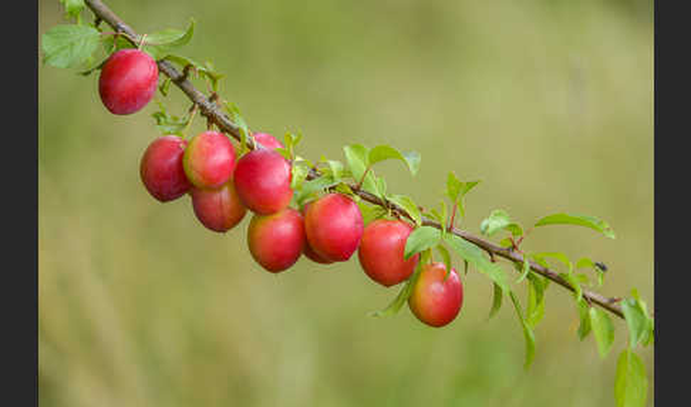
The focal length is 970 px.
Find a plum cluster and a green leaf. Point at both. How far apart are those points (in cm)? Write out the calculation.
Plum cluster: pixel (270, 201), depth ~ 41.0 cm
Green leaf: pixel (525, 330), depth ~ 42.7 cm
Gap in the image plane ~ 12.5 cm
Depth gap = 42.7 - 41.0 = 1.7 cm
Straight-line distance = sqrt(gap in the image plane**2 + depth gap**2) = sqrt(12.5**2 + 1.7**2) = 12.6 cm
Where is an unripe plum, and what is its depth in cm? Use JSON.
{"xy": [333, 226], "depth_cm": 40.6}
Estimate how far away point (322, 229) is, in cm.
40.8
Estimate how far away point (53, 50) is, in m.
0.40
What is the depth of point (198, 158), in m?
0.41
